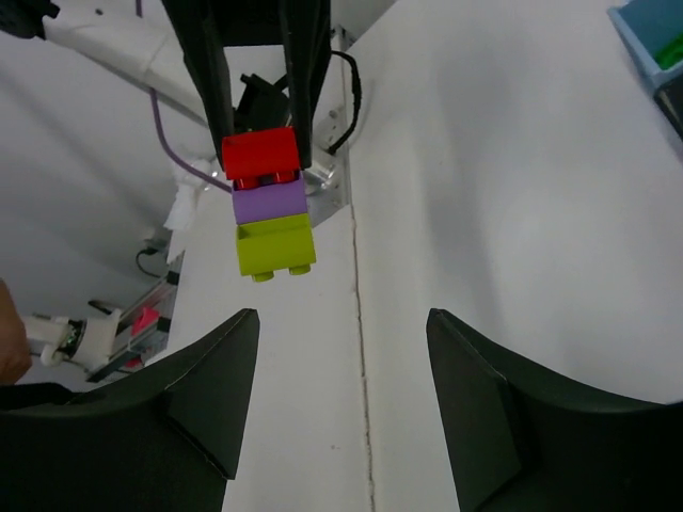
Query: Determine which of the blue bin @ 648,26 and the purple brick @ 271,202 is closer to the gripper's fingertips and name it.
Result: purple brick
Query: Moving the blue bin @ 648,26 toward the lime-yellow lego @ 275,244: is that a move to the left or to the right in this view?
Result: left
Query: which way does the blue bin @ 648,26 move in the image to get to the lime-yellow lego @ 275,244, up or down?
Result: down
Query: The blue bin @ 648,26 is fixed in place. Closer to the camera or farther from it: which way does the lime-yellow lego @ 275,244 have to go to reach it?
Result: farther
